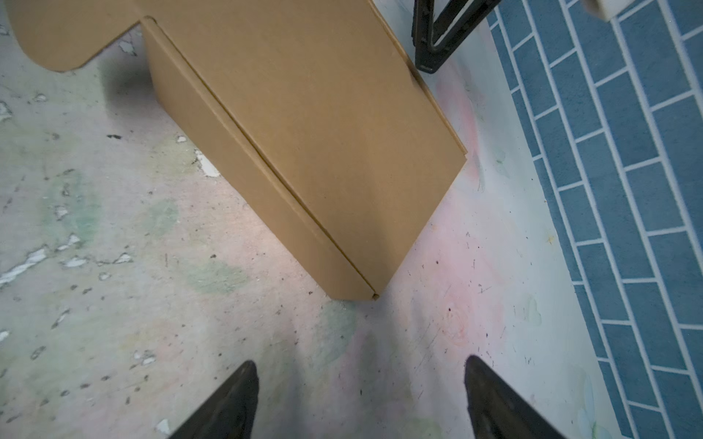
vertical offset of the box at (291, 87) from the tool axis in the gripper's own frame (millimeters)? -> up 92 mm
How far should the hand move laterally to line up with the box at (291, 87) (millimeters)? -> left 33 mm
how far in front of the tool tip is the box at (291, 87), along the approach
Give it in millimeters. -> 89 mm
